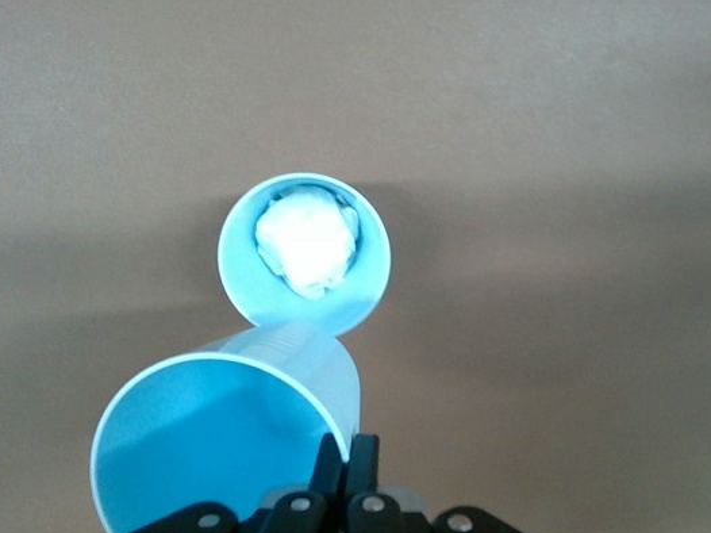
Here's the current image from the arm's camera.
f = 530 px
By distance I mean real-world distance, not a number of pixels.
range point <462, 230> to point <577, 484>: 0.207 m
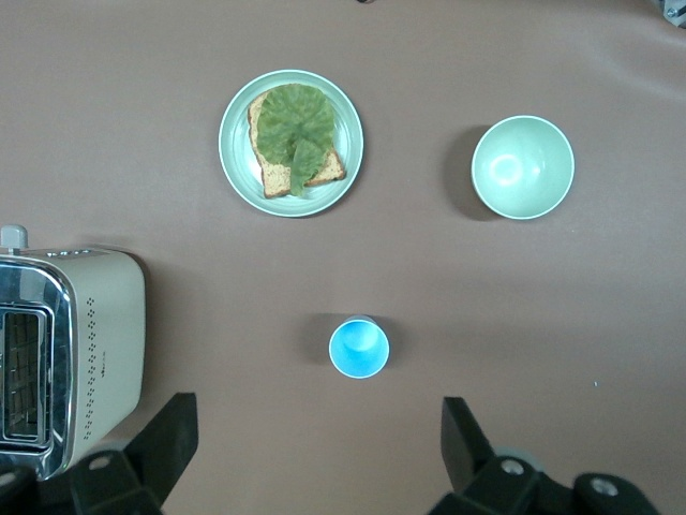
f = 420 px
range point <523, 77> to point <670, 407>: 0.540 m
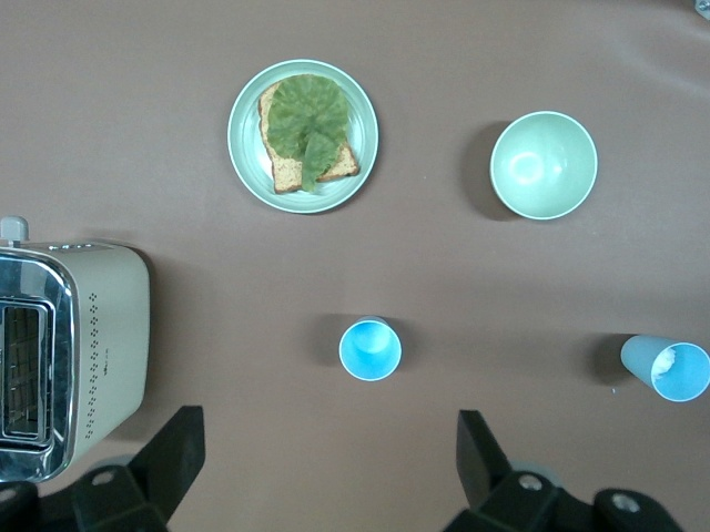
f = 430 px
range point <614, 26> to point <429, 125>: 0.280 m
